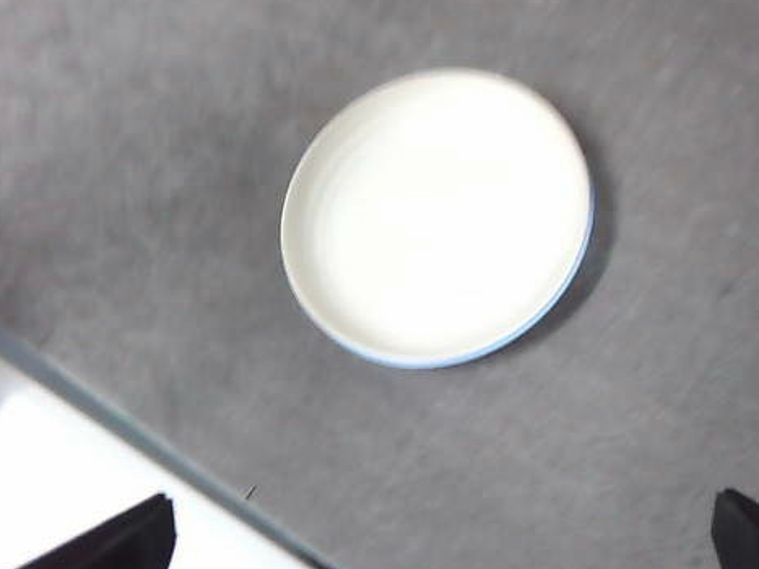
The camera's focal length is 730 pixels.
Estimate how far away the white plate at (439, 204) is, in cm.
47.1
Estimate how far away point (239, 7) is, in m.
0.630
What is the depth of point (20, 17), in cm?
70.3
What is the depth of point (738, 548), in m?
0.113
